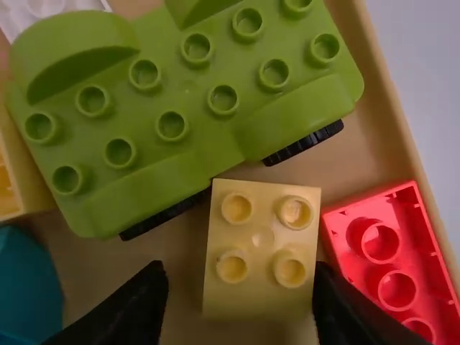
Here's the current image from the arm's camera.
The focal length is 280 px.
**If the image were rotated 180 degrees in its own plane, which side of the pale yellow two-by-two block at [264, 244] would the teal block at [24, 288] be on, right or left?**
Right

**Suppose the pale yellow two-by-two block at [264, 244] and the red block at [395, 259] swapped spots. In the image, which side of the red block at [395, 259] would the pale yellow two-by-two block at [264, 244] then be on: left or right?**
Right

**Suppose the teal block at [24, 288] gets towed away from the red block at [395, 259]. Which side of the teal block at [24, 288] is at the back, right or left?**
Right

